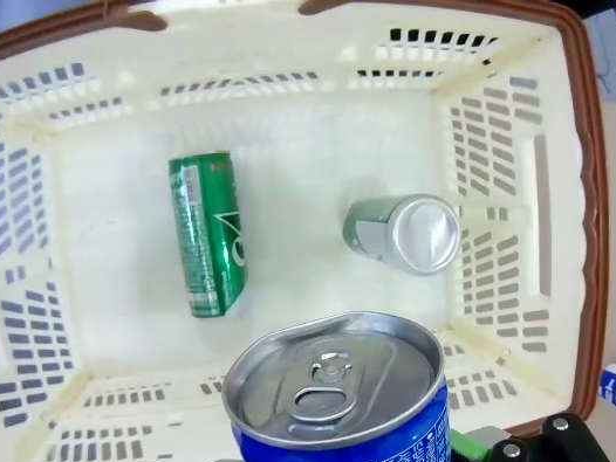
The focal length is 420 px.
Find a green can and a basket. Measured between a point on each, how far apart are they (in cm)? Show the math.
Green can: pixel (207, 231), depth ≈ 31.4 cm
Basket: pixel (512, 233), depth ≈ 28.8 cm
Offset across the image ≈ 22.6 cm
Depth offset = 31.4 - 28.8 = 2.6 cm
Straight-line distance = sqrt(offset across the image^2 + depth offset^2) = sqrt(22.6^2 + 2.6^2) = 22.7 cm
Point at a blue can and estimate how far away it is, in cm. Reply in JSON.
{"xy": [341, 439], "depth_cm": 8.2}
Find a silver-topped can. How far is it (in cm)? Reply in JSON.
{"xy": [403, 231], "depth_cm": 25.4}
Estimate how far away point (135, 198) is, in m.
0.346
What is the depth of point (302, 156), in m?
0.363
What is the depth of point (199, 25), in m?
0.175
